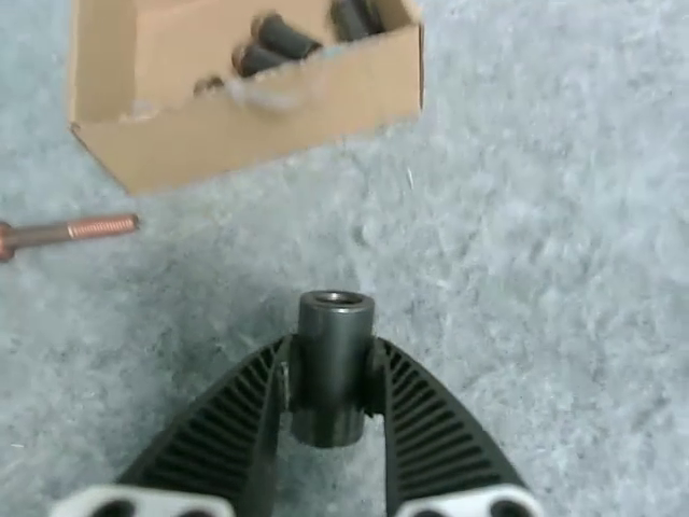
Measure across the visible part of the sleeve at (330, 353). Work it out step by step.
True span ≈ 4.0 cm
Edge pixels: (322, 447), (336, 290)
Apparent span = √((336 − 322)² + (447 − 290)²) = 158 px
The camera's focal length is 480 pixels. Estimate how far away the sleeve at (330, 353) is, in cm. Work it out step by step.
Depth = focal length × true span / apparent span = 480 × 4.0 / 158 = 12.2 cm
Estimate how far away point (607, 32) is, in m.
0.249
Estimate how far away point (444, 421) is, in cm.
9.5
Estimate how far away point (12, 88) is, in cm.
29.8
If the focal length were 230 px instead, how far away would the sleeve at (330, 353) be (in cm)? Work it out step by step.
Depth = focal length × true span / apparent span = 230 × 4.0 / 158 = 5.8 cm
